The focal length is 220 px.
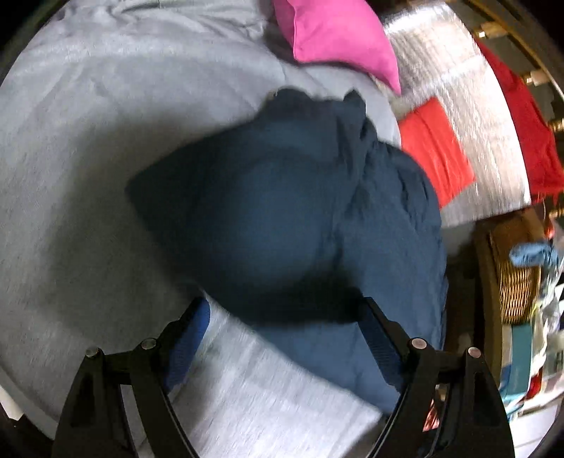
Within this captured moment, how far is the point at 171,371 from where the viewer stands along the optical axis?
0.06m

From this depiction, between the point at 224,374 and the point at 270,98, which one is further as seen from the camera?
the point at 270,98

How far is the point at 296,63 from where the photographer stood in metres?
0.26

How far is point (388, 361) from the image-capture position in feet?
0.24

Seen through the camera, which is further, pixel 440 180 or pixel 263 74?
pixel 440 180

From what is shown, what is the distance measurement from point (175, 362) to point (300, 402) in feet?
0.43

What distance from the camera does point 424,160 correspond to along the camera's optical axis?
592 mm

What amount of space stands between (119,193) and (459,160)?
0.98 meters

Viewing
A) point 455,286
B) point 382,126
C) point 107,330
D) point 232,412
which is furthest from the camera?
point 455,286

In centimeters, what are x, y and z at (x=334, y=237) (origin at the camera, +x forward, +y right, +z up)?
(13.3, 3.3, 0.2)

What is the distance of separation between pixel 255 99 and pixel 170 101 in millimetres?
93

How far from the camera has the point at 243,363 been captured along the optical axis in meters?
0.13

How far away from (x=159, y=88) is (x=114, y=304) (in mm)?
159

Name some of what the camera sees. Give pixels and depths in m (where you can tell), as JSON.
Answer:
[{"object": "red-orange cloth", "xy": [436, 158], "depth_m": 0.591}, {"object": "pink cushion", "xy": [338, 38]}, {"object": "grey cover", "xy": [70, 176]}, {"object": "silver quilted panel", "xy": [468, 105]}]

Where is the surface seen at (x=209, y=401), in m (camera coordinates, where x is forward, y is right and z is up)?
(0.103, -0.045, -0.101)

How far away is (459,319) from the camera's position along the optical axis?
72.2 centimetres

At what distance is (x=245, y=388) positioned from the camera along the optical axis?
12.1 centimetres

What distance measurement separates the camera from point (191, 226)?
0.11 metres
